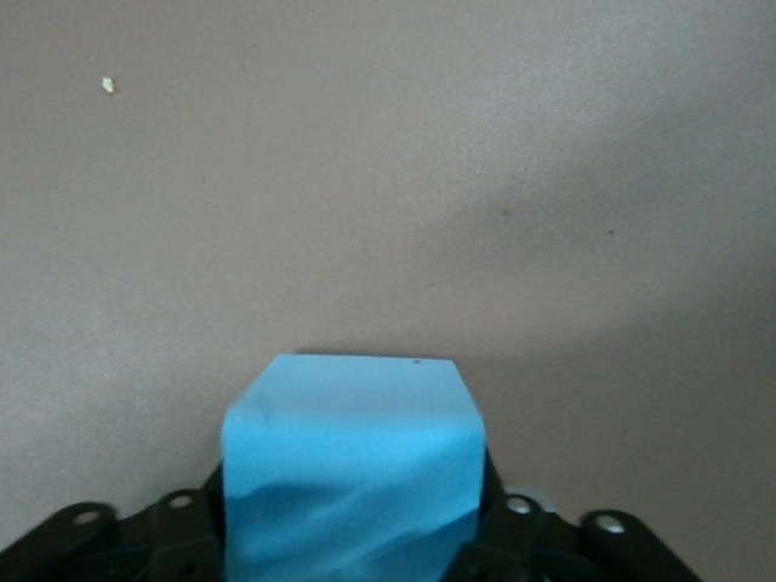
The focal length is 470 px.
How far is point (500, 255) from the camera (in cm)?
17.0
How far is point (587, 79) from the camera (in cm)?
17.0
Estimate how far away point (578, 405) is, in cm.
17.1
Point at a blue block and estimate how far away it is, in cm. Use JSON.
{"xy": [354, 454], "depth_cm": 11.2}
